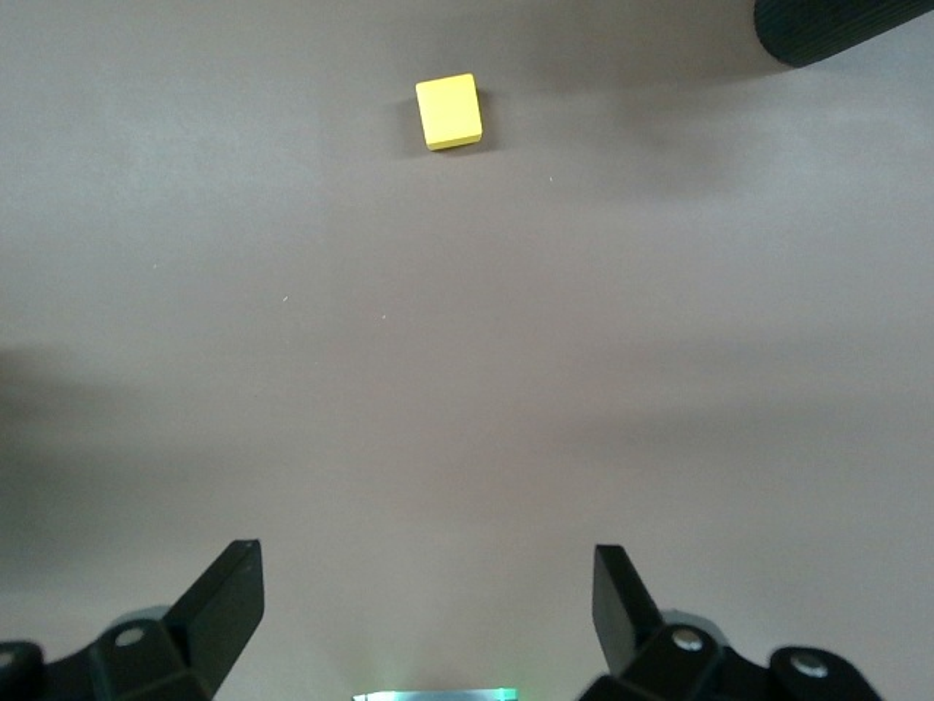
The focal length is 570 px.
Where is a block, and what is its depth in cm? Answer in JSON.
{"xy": [450, 113], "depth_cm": 47.8}
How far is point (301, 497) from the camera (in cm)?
61.0
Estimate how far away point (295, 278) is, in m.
0.557
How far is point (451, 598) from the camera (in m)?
0.640
